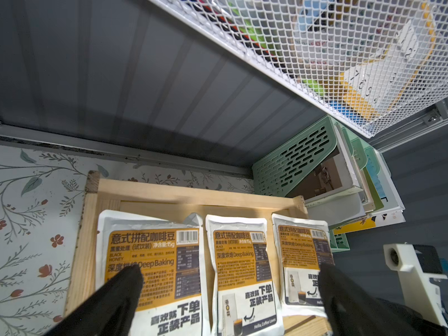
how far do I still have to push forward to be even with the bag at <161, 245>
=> 2.1 in
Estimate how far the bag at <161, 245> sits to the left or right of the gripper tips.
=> Left by 2.2 in
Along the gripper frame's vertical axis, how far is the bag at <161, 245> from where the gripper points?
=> Down by 1.6 in
